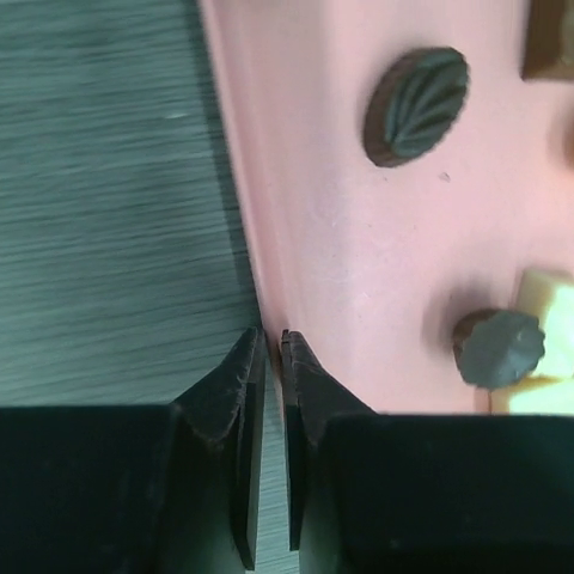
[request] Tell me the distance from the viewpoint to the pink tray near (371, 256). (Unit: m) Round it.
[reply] 0.15 m
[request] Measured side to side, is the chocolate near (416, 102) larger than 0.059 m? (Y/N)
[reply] N
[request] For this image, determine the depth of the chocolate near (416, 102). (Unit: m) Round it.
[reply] 0.13 m
